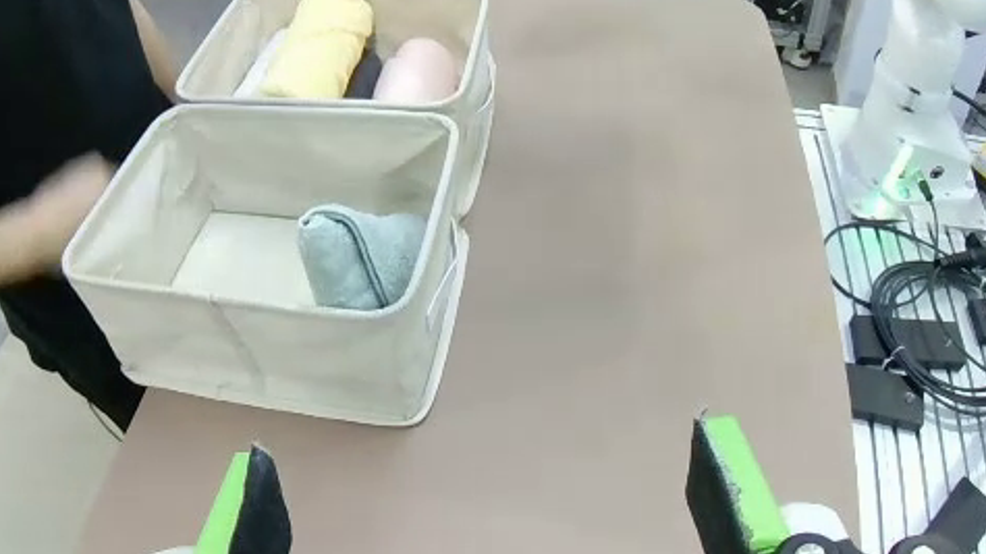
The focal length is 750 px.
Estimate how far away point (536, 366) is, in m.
0.605
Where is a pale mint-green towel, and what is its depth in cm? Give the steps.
Location: (360, 256)
Edges: (353, 307), (364, 214)
Apparent size = sqrt((364 - 353)^2 + (307 - 214)^2) = 94 px
Real size: about 6.4 cm
Distance from the camera = focal length * real size / apparent size = 750 * 6.4 / 94 = 51.1 cm
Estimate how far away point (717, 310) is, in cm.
62.5
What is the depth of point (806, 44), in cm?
226.0
